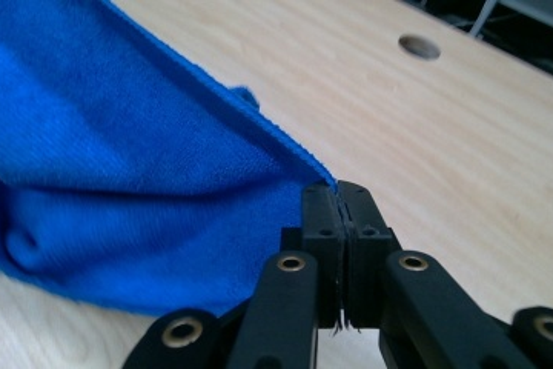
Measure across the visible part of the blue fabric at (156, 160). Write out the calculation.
Actual span ≈ 12.1 cm
Edge pixels: (156, 39), (156, 312)
Apparent span = 312 - 39 = 273 px
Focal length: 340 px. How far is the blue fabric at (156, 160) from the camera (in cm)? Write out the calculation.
Distance from the camera = focal length × actual span / apparent span = 340 × 12.1 / 273 = 15.1 cm
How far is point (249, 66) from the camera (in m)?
0.30
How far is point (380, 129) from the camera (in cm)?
28.0
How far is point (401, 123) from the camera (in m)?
0.29
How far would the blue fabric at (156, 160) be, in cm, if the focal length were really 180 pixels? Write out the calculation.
Distance from the camera = focal length × actual span / apparent span = 180 × 12.1 / 273 = 8.0 cm
